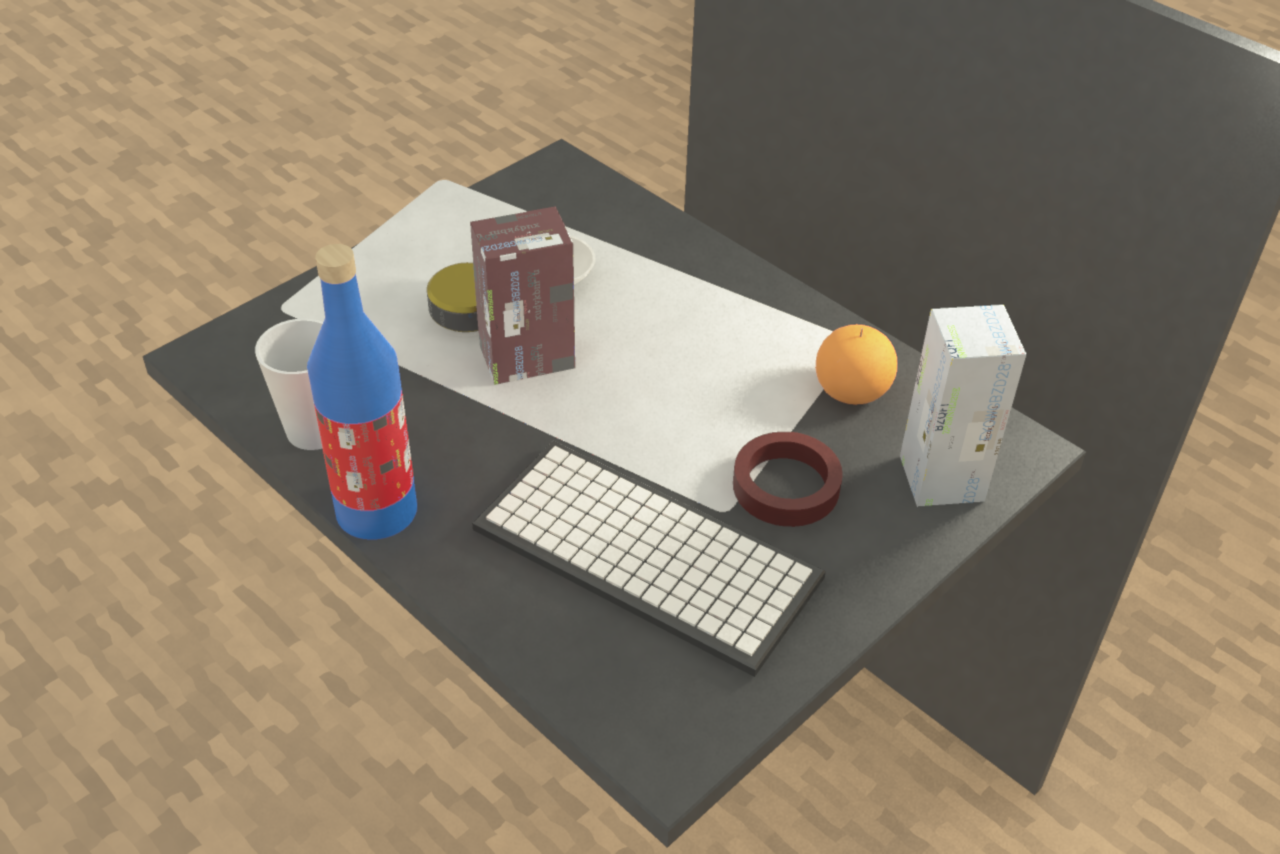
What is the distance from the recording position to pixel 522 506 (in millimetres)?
1321

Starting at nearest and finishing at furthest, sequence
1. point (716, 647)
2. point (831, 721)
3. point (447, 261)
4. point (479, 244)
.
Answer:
point (716, 647) → point (479, 244) → point (447, 261) → point (831, 721)

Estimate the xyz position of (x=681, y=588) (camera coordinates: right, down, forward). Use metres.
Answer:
(0.037, 0.143, 1.255)

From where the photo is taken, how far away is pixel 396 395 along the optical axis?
1219 millimetres

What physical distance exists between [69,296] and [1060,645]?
84.51 inches

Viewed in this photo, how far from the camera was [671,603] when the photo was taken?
4.077ft

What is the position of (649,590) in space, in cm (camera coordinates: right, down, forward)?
(0.8, 14.5, 125.3)

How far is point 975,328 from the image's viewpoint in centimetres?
124.9

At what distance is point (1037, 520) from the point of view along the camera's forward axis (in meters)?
1.880

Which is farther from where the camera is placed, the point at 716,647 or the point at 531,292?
the point at 531,292

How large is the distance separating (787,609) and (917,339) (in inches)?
28.64

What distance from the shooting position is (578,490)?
4.391 feet

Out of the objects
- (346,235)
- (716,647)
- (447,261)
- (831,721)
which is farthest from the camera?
(346,235)

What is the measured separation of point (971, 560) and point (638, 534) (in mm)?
313

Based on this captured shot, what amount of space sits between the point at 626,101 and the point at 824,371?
2310mm

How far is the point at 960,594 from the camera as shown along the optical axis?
2075 millimetres

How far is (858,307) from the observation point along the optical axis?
1926 millimetres

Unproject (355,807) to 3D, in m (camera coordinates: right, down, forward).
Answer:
(-0.433, 0.579, 2.152)

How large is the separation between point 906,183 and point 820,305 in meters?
0.281

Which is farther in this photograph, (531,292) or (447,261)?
(447,261)

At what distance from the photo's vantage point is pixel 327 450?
1.246 meters

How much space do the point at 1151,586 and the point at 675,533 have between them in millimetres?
1485

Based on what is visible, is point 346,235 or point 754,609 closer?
point 754,609
